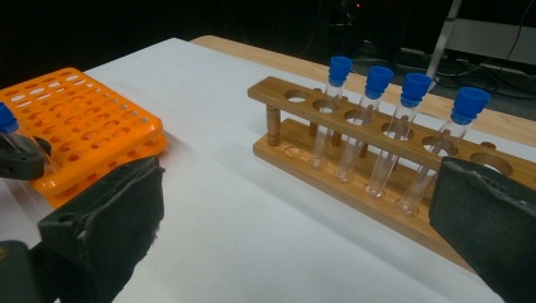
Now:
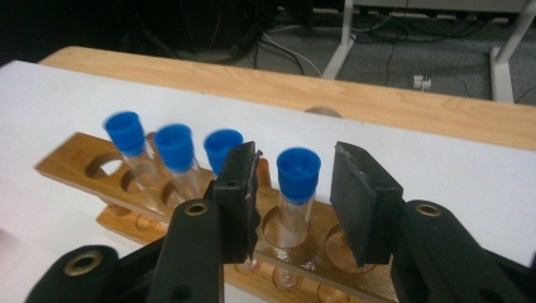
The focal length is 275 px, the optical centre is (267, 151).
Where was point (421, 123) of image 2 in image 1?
[524, 142]
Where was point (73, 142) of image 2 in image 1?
[270, 80]
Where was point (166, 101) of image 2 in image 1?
hidden
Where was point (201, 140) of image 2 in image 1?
hidden
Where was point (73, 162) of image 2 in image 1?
[275, 90]
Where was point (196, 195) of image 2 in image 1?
[371, 119]
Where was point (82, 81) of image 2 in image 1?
[226, 58]
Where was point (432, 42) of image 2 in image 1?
[526, 99]
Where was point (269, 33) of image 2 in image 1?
hidden
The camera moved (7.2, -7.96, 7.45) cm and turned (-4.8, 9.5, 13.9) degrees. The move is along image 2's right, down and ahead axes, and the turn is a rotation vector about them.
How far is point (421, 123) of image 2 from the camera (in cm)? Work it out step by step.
In image 1: (524, 142)
Lens distortion: small
Corrected for the turn = (524, 142) rotated by (4.8, -9.5, -13.9) degrees = (442, 72)
Shift in y = 72 - 123 = -51 px
Pixels from centre = 72 - 151 = -79 px
Depth = (focal length · move down - pixels from centre · move ahead) / shift = (275 · (-7.96) - (-79) · 7.45) / (-51) = (-2189 - (-588.55)) / (-51) = -1600.45 / (-51) = 31.4 cm
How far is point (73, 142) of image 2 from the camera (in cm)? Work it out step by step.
In image 1: (270, 80)
Lens distortion: small
Corrected for the turn = (270, 80) rotated by (4.8, -9.5, -13.9) degrees = (203, 61)
Shift in x = 203 - 73 = 130 px
Pixels from centre = 203 - 267 = -64 px
Depth = (focal length · move right - pixels from centre · move ahead) / shift = (275 · 7.2 - (-64) · 7.45) / 130 = (1980 - (-476.8)) / 130 = 2456.8 / 130 = 18.9 cm
